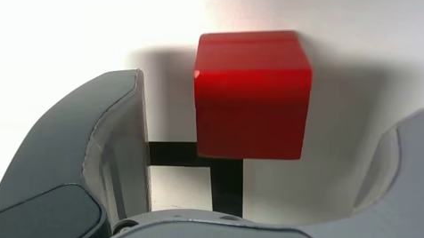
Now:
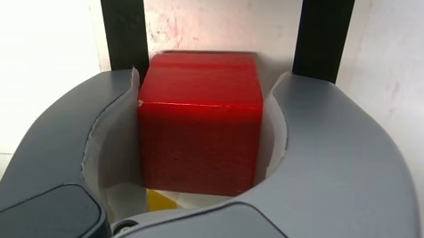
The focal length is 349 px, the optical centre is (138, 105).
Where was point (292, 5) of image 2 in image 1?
[204, 178]
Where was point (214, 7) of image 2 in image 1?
[155, 176]
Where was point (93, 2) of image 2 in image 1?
hidden
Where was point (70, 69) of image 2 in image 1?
hidden
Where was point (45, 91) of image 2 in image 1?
hidden
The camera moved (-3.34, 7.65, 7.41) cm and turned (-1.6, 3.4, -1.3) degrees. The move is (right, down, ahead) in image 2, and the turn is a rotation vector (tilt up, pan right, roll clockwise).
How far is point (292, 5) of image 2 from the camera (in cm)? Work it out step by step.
In image 1: (204, 178)
Lens distortion: small
Without the rotation = (204, 178) rotated by (1.6, -3.4, 1.3) degrees = (181, 168)
Parallax in y = 168 − 5 = 163 px
Pixels from centre = 168 − 105 = 63 px
Depth = (focal length × move down − pixels from centre × move ahead) / parallax = (349 × 7.65 − 63 × 7.41) / 163 = (2669.85 − 466.83) / 163 = 2203.02 / 163 = 13.5 cm
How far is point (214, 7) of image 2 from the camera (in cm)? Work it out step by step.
In image 1: (155, 176)
Lens distortion: small
Without the rotation = (155, 176) rotated by (1.6, -3.4, 1.3) degrees = (133, 166)
Parallax in y = 166 − 7 = 159 px
Pixels from centre = 166 − 105 = 61 px
Depth = (focal length × move down − pixels from centre × move ahead) / parallax = (349 × 7.65 − 61 × 7.41) / 159 = (2669.85 − 452.01) / 159 = 2217.84 / 159 = 13.9 cm
